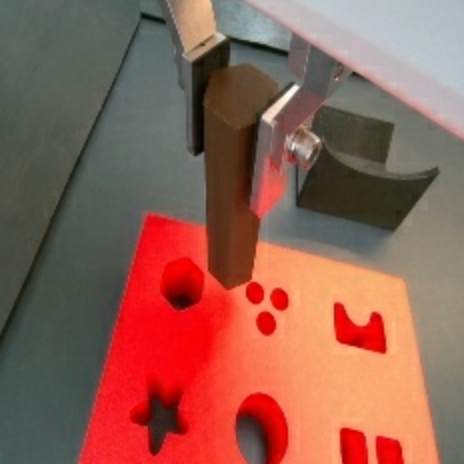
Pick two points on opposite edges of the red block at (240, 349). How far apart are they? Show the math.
Physical size ≈ 23.3 cm
Edge pixels: (111, 349), (417, 349)
Size in pixels = 417 - 111 = 306 px
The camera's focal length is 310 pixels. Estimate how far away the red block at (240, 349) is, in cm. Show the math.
Distance from the camera = focal length · physical size / size in pixels = 310 · 23.3 / 306 = 23.6 cm
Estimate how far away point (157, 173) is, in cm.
35.5
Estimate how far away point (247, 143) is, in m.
0.127
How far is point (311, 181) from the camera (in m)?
0.333
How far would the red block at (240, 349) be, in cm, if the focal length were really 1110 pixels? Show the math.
Distance from the camera = focal length · physical size / size in pixels = 1110 · 23.3 / 306 = 84.5 cm
